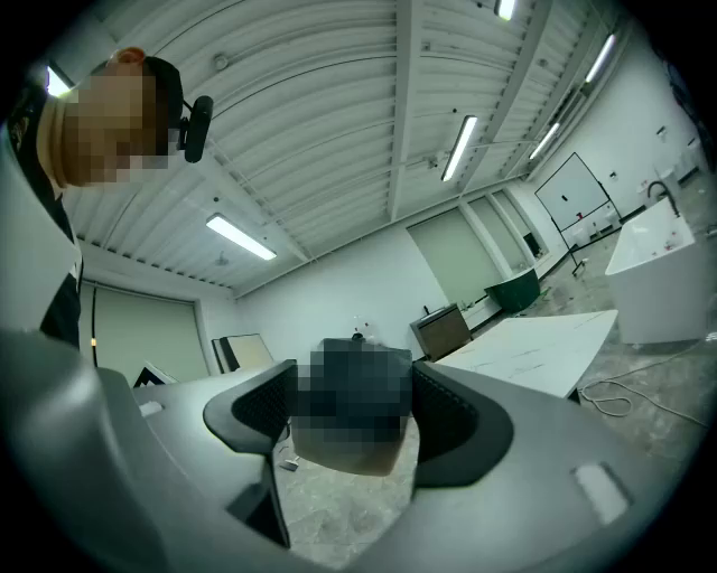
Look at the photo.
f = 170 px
camera range gap pixel [266, 328] over pixel [351, 144] (meters): 1.68
pixel [216, 162] z-depth (meters): 1.09
farther item, pixel [309, 200] vs pixel [407, 244]: pixel [407, 244]
camera depth of pixel [352, 246] (meters): 3.53
lens-to-pixel [428, 149] distance (meters): 2.06
